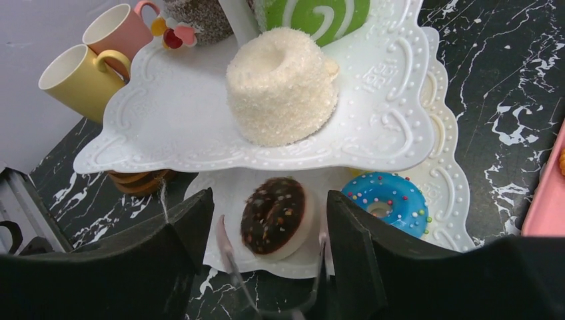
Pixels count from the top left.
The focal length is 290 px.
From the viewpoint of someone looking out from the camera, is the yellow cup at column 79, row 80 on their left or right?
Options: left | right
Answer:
left
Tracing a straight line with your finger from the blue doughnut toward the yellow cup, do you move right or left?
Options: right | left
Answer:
left
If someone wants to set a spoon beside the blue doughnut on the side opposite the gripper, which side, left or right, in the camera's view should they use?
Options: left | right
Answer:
right
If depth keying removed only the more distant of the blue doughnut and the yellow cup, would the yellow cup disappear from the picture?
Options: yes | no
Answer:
yes
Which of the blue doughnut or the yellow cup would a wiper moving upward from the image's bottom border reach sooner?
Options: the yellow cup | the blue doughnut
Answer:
the blue doughnut
